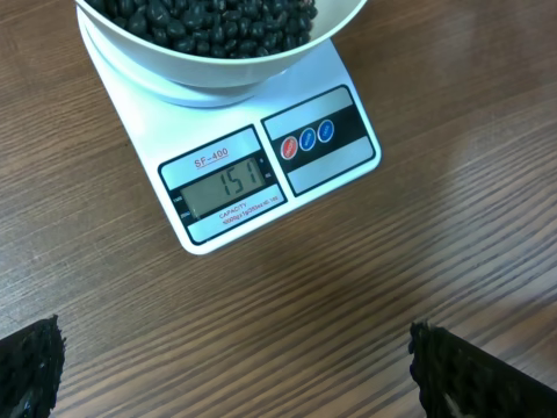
### Which of point column 515, row 267 and point column 276, row 43 is at the front, depth-wise?
point column 276, row 43

### When you look at this photo, can you tell me which of the two, point column 230, row 93 or point column 442, row 108, is positioned farther away from the camera that took it?
point column 442, row 108

### What's the straight distance from point column 230, row 93 over to point column 212, row 238 (centimetres)?
about 9 cm

### Find the real distance, not the image one, between point column 442, row 108 and point column 276, row 43. Measure in centimetres.
about 16 cm

### Point column 395, row 116 — depth (centimetres)?
about 30 cm

### Which has more distance from the camera: point column 212, row 238 or point column 431, row 290?
point column 431, row 290

